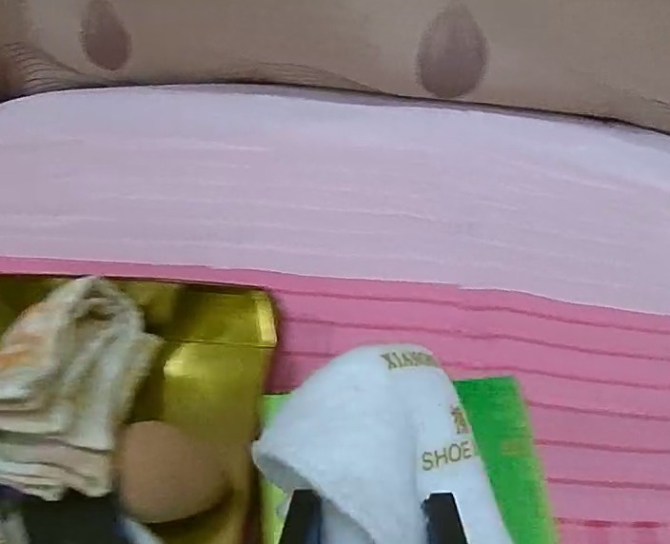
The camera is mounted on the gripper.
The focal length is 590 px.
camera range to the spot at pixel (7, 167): 0.417 m.
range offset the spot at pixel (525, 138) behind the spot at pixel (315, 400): 0.303 m.
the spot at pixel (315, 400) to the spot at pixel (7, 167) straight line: 0.412 m.
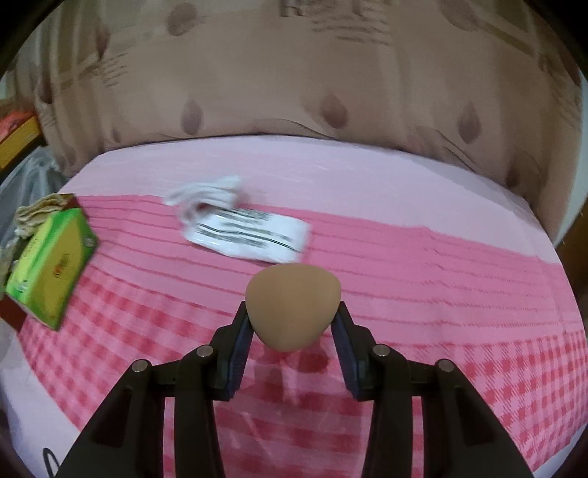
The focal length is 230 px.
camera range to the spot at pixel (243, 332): 0.087 m.
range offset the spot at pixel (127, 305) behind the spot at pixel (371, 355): 0.078 m.
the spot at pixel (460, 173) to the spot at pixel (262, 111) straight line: 0.366 m.
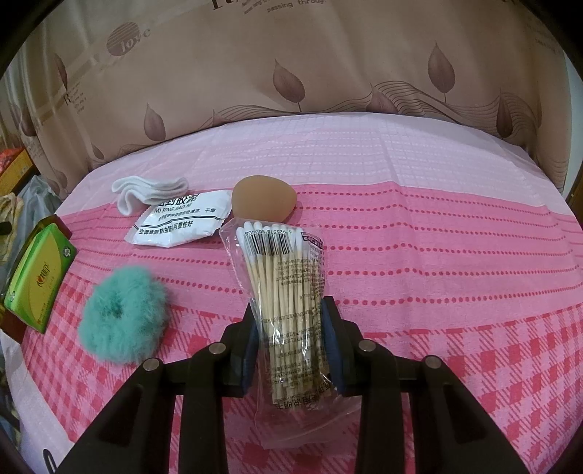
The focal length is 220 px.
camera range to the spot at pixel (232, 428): 0.086 m.
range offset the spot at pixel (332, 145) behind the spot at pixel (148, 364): 0.187 m.
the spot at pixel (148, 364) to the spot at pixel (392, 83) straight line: 0.417 m.
